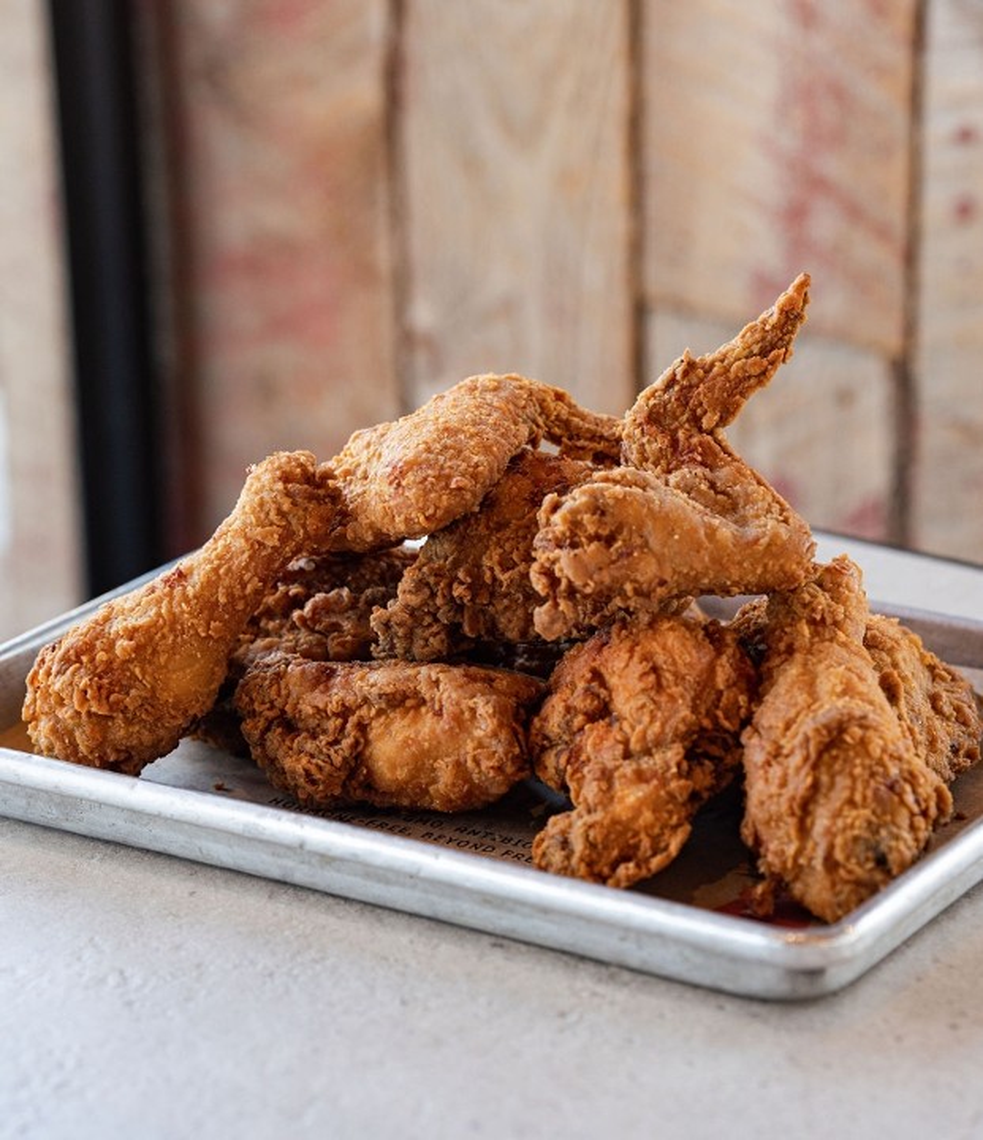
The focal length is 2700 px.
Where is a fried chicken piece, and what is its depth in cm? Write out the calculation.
Position in the image: (830, 757)
Opposite edges: (820, 570), (846, 912)
Span in pixels = √((846 - 820)² + (912 - 570)²) = 343 px
True span ≈ 11.0 cm
Distance = focal length × true span / span in pixels = 2700 × 11.0 / 343 = 86.6 cm
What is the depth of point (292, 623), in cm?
99.5
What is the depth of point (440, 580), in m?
0.953
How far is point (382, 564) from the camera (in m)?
1.019
